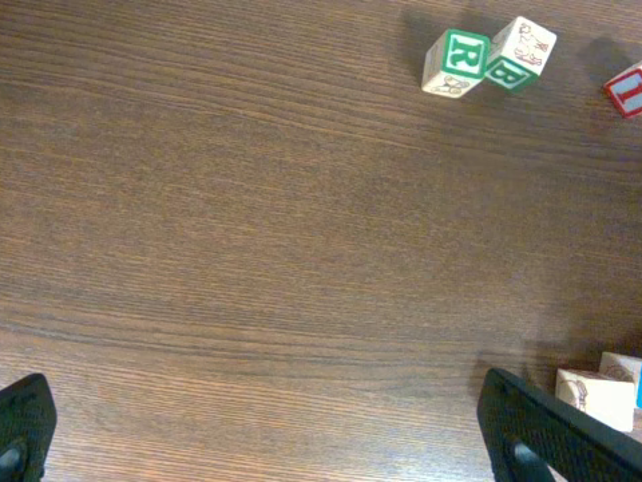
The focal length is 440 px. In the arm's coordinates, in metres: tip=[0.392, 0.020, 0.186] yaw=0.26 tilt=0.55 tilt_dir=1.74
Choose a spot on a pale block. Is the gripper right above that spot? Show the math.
Pale block: pixel (594, 392)
Going straight down, the gripper lands at: (250, 320)
Gap right in the picture ≈ 0.217 m
Gap up in the picture ≈ -0.041 m
Picture right, in the arm's axes = (cos(yaw), sin(yaw)) = (cos(0.26), sin(0.26)) = (0.966, 0.257)
Picture up, in the arm's axes = (-sin(yaw), cos(yaw)) = (-0.257, 0.966)
Move = gap right × picture right + gap up × picture up = 0.217 × (0.966, 0.257) + (-0.041) × (-0.257, 0.966) = (0.220, 0.016) m
Goal = tip + move = (0.392, 0.020) + (0.220, 0.016) = (0.612, 0.036) m
Length of the move = √(0.220² + 0.016²) = 0.221 m
Lined up (within 0.02 m)? 0.221 ≥ 0.02, so no
